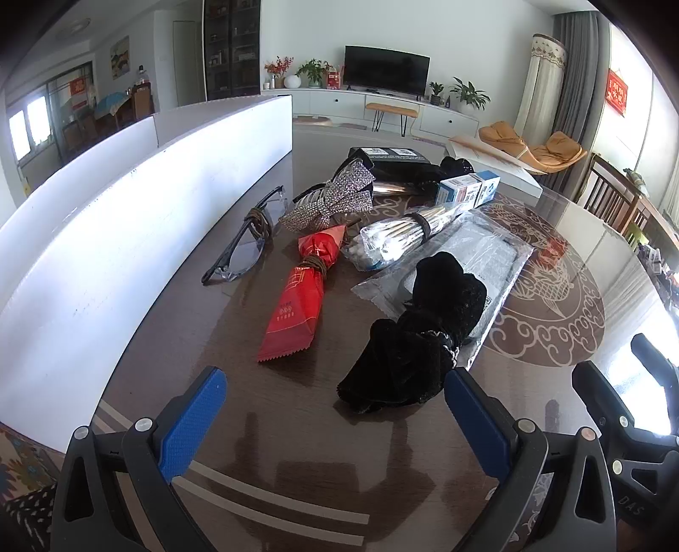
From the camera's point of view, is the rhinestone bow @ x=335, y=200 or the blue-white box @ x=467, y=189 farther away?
The blue-white box is further.
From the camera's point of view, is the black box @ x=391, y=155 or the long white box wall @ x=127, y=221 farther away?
The black box is further.
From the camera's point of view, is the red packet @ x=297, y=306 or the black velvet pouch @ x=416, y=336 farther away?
The red packet is further.
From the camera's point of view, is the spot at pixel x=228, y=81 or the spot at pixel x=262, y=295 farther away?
The spot at pixel x=228, y=81 is further.
